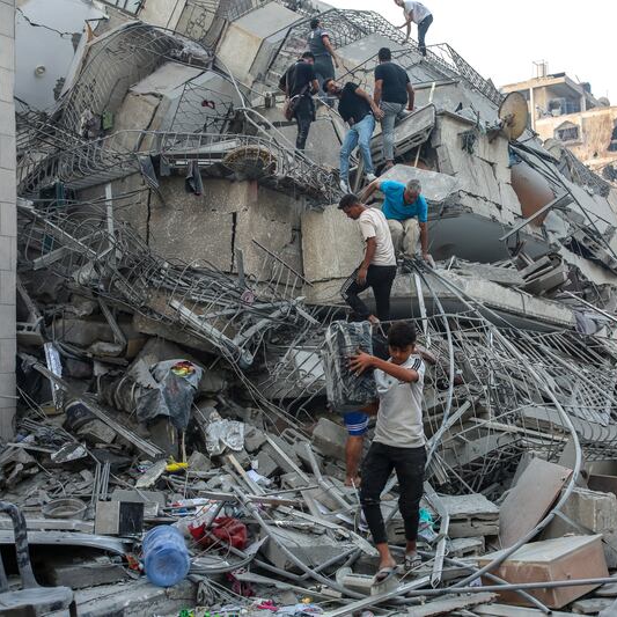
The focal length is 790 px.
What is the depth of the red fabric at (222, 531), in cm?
527.0
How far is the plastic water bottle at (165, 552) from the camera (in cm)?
461.3
